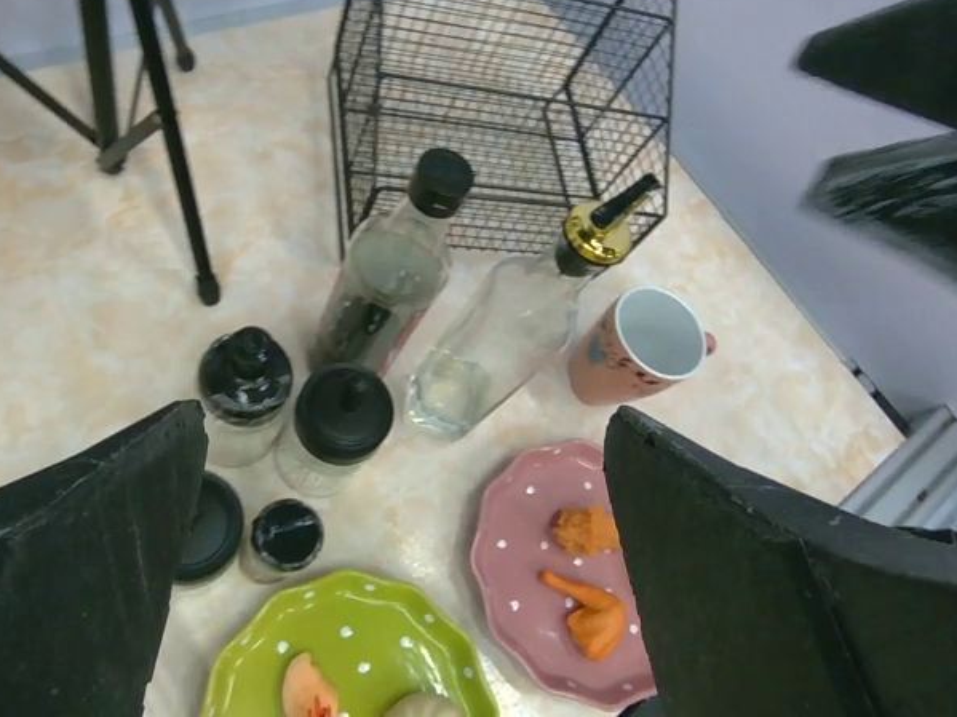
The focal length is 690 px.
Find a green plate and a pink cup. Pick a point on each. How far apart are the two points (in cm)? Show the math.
Green plate: at (389, 649), depth ~ 47.1 cm
Pink cup: at (643, 350), depth ~ 57.1 cm
Gap in the image plane ~ 29.1 cm
Depth gap = 57.1 - 47.1 = 10.0 cm
Total distance = sqrt(gap in the image plane**2 + depth gap**2) = sqrt(29.1**2 + 10.0**2) = 30.8 cm
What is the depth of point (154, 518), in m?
0.120
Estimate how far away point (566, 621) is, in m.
0.509
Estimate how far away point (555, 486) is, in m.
0.560
